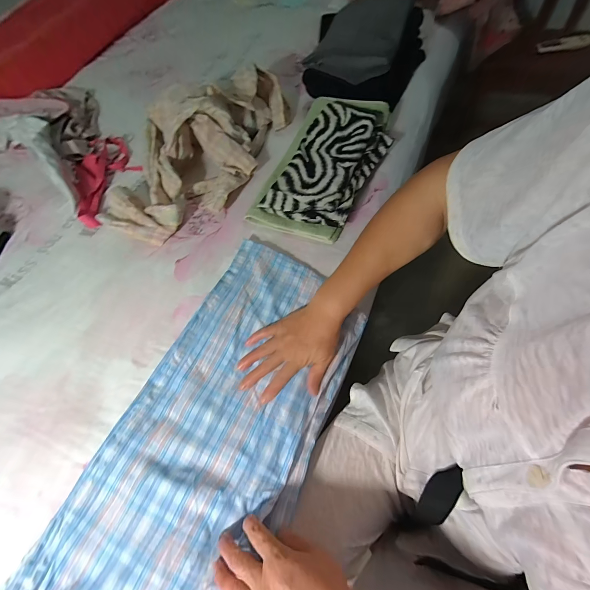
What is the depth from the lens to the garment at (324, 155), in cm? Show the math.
Edges: (365, 106), (296, 221)
Physical span across the view ~ 25.6 cm
Span in pixels = sqrt((365 - 296)**2 + (221 - 106)**2) = 134 px
Focal length ~ 290 px
Distance = focal length * physical span / span in pixels = 290 * 25.6 / 134 = 55.4 cm
